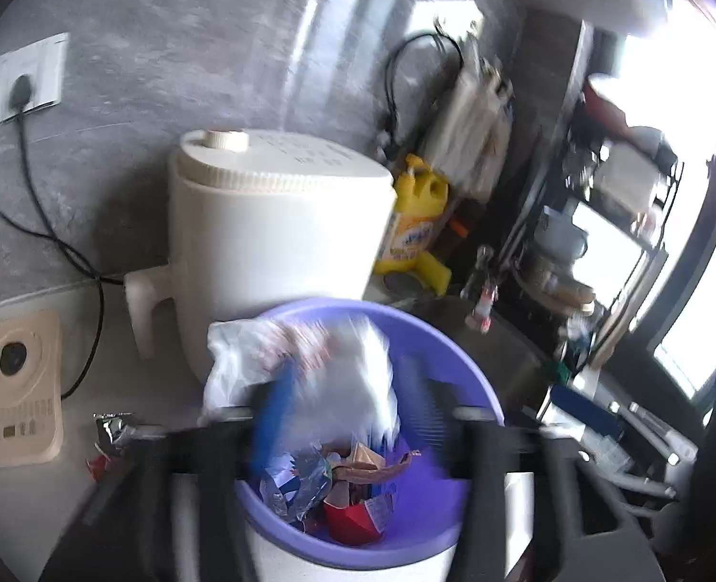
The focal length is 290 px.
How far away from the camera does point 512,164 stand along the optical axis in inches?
22.91

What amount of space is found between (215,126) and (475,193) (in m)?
0.534

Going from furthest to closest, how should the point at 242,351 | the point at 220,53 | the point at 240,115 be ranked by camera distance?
the point at 240,115, the point at 220,53, the point at 242,351

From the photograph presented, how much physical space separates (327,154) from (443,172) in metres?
0.333

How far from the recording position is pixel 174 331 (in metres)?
0.343

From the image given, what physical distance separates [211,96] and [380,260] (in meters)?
0.417

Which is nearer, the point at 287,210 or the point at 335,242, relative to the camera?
the point at 287,210

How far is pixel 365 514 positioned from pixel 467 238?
64.9cm

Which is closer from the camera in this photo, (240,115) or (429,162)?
(240,115)

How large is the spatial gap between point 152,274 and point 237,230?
140 millimetres

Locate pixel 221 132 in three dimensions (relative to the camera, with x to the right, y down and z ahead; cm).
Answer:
(-10.9, -12.6, 19.2)

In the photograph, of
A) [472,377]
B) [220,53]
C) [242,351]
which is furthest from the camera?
[220,53]

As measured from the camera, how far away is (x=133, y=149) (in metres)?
0.244

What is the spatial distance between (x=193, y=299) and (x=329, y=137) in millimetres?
325

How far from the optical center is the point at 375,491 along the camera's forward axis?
19.3 cm

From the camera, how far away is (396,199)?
0.506m

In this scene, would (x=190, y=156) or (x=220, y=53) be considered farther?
(x=220, y=53)

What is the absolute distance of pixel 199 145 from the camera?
19.6cm

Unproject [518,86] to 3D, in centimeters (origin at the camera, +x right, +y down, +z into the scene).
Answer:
(40.3, -50.1, 51.6)

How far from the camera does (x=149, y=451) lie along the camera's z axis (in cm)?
6.1

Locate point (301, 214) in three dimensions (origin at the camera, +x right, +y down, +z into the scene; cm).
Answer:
(-3.8, -5.2, 19.1)

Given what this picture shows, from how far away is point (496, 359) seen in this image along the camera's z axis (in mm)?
590

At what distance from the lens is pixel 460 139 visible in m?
0.478
